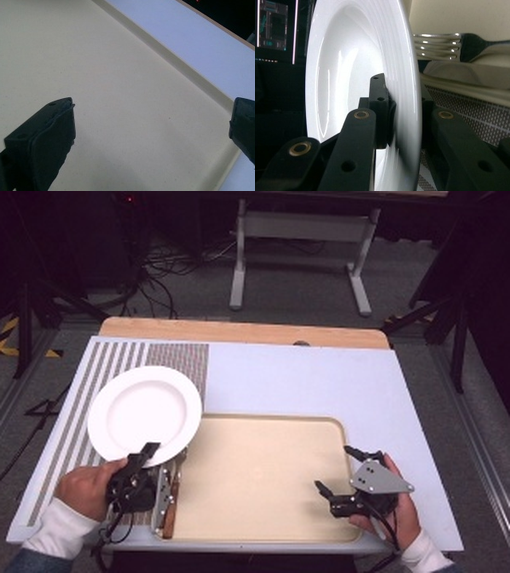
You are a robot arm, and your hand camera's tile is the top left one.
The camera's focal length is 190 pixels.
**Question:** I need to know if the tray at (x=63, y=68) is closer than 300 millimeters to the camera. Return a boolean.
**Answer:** true

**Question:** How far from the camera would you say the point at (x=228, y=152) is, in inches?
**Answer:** 6.3 inches, roughly.

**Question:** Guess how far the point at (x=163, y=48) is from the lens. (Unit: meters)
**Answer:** I'd estimate 0.240 meters.

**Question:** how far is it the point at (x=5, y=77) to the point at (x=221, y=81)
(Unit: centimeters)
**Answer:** About 24.7 centimeters apart.

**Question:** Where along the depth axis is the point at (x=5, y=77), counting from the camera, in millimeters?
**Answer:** Looks like 157 millimeters.

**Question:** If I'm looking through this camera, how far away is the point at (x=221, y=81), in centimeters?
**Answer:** Approximately 24.8 centimeters.

